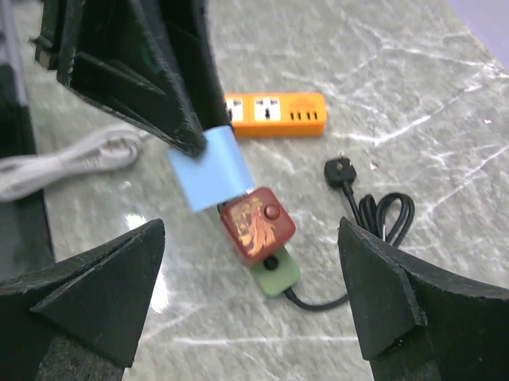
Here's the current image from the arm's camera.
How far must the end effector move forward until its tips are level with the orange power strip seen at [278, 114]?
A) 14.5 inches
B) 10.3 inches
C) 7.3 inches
B
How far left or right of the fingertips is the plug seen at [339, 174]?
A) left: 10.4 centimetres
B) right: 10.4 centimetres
B
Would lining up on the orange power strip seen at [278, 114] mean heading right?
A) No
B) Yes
B
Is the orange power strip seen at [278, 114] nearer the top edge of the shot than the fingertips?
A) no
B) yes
B
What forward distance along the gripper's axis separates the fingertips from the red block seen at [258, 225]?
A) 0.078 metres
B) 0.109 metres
A
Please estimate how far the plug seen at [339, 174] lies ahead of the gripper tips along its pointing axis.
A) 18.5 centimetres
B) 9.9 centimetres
A
